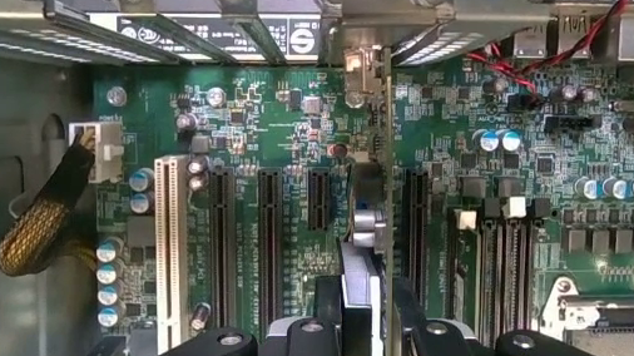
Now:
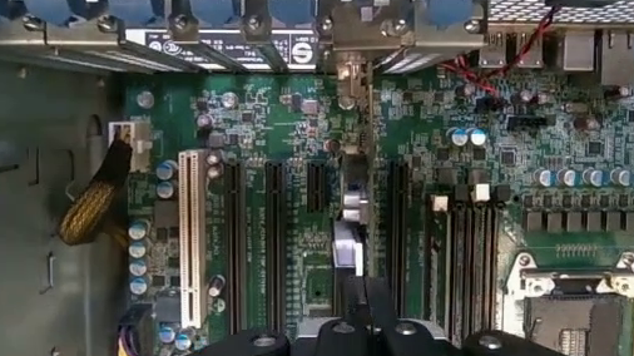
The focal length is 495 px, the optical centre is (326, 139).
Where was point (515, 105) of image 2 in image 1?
[554, 104]
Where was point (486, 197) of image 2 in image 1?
[522, 212]
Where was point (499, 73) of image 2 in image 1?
[536, 65]
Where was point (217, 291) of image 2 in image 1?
[201, 323]
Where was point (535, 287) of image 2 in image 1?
[577, 318]
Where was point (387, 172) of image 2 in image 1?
[403, 182]
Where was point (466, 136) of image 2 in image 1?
[497, 139]
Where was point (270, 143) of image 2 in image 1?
[263, 148]
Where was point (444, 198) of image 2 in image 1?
[471, 214]
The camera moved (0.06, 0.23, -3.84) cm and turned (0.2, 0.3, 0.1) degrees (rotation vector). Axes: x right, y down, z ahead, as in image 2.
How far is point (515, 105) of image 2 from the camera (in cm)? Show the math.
Match in image 1: (554, 104)
Lens distortion: small
Without the rotation = (554, 104) rotated by (-0.2, -0.3, -0.1) degrees = (551, 105)
Parallax in x = 551 - 515 = 36 px
Pixels from centre = 551 - 326 = 225 px
Depth = (focal length * move right - pixels from centre * move ahead) / parallax = (495 * 0.06 - 225 * (-3.84)) / 36 = (29.7 - (-864)) / 36 = 893.7 / 36 = 24.8 cm
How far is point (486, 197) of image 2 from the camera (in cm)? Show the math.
Match in image 1: (522, 212)
Lens distortion: small
Without the rotation = (522, 212) rotated by (-0.2, -0.3, -0.1) degrees = (519, 213)
Parallax in x = 519 - 486 = 33 px
Pixels from centre = 519 - 326 = 193 px
Depth = (focal length * move right - pixels from centre * move ahead) / parallax = (495 * 0.06 - 193 * (-3.84)) / 33 = (29.7 - (-741.12)) / 33 = 770.82 / 33 = 23.4 cm
